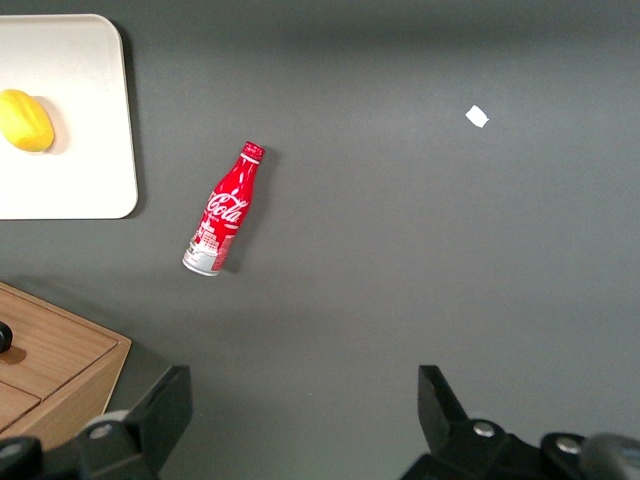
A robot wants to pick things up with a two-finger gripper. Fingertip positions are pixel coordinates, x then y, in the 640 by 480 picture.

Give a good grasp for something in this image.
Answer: [[205, 196], [253, 219]]

